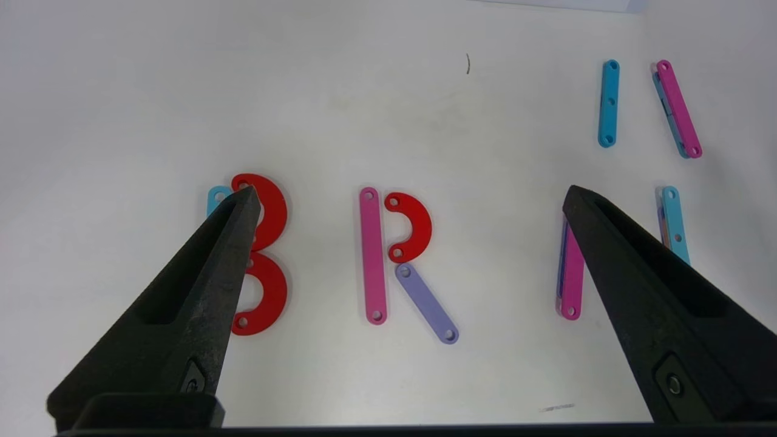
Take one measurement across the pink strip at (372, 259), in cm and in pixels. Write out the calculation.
Actual size ≈ 13.0 cm
Edge pixels: (369, 187), (376, 324)
Size in the image = √((376 − 369)² + (324 − 187)²) = 137 px
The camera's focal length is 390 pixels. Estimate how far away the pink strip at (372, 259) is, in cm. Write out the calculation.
Depth = focal length × actual size / size in the image = 390 × 13.0 / 137 = 37.0 cm
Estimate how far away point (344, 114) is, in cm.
40.2
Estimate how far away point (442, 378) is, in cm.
35.7
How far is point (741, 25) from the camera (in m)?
0.55
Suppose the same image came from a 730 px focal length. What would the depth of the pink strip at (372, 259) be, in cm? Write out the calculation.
Depth = focal length × actual size / size in the image = 730 × 13.0 / 137 = 69.3 cm
